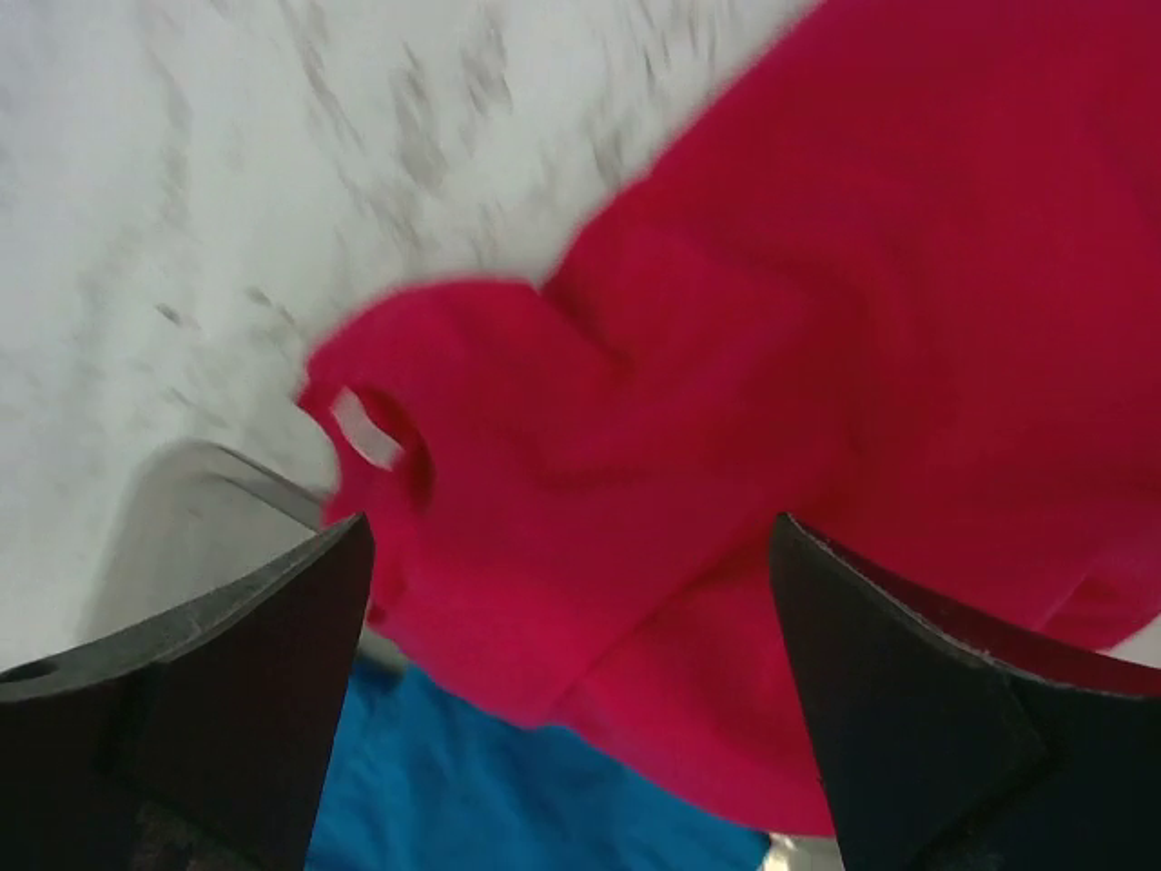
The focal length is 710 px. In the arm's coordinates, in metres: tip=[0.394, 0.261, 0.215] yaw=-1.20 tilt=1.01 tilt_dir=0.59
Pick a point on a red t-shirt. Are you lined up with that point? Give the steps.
Red t-shirt: at (817, 363)
Spot straight below the gripper: (679, 525)
Error right in the picture ≈ 0.052 m
Error up in the picture ≈ 0.063 m
Picture right, in the arm's axes = (cos(yaw), sin(yaw)) = (cos(-1.20), sin(-1.20)) = (0.362, -0.932)
Picture up, in the arm's axes = (-sin(yaw), cos(yaw)) = (0.932, 0.362)
Move = error right × picture right + error up × picture up = 0.052 × (0.362, -0.932) + 0.063 × (0.932, 0.362) = (0.078, -0.026) m
Target = tip + move = (0.394, 0.261) + (0.078, -0.026) = (0.472, 0.235) m
Length of the move = √(0.078² + (-0.026)²) = 0.082 m
Lined up (within 0.02 m)? 0.082 ≥ 0.02, so no
